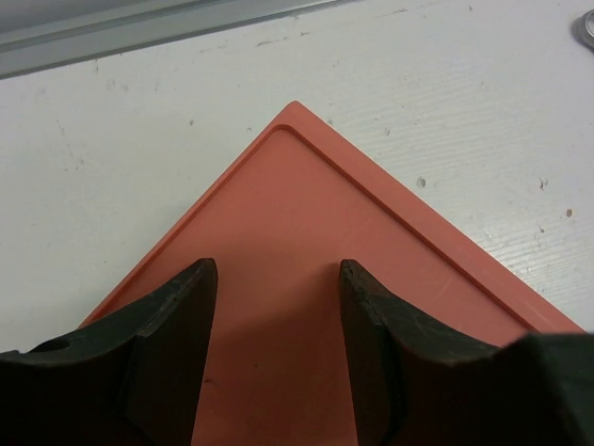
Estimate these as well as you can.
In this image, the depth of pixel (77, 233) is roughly 301 mm.
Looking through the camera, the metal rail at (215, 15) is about 346 mm away.
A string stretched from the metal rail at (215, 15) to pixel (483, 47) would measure 220 mm.
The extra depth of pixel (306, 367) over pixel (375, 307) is 52 mm.
